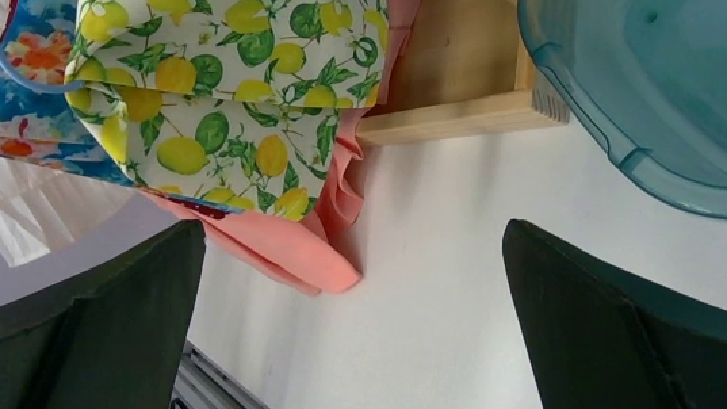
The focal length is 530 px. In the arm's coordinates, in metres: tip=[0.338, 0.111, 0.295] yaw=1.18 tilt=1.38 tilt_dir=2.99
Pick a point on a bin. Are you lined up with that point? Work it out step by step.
Bin: pixel (678, 7)
Going straight down, the gripper lands at: (714, 307)
Offset right in the image: about 0.029 m (as if seen from straight overhead; perspective puts the point's pixel left of the landing spot)
Offset up in the image: about 0.200 m
Image right, in the arm's axes = (cos(yaw), sin(yaw)) = (cos(1.18), sin(1.18)) = (0.381, 0.925)
Image up, in the arm's axes = (-sin(yaw), cos(yaw)) = (-0.925, 0.381)
Move = offset right * image right + offset up * image up = 0.029 * (0.381, 0.925) + 0.200 * (-0.925, 0.381) = (-0.174, 0.103) m
New position = tip + move = (0.338, 0.111) + (-0.174, 0.103) = (0.164, 0.214) m
Length of the move = sqrt((-0.174)^2 + 0.103^2) = 0.202 m
Lined up (within 0.02 m)? 0.202 >= 0.02, so no
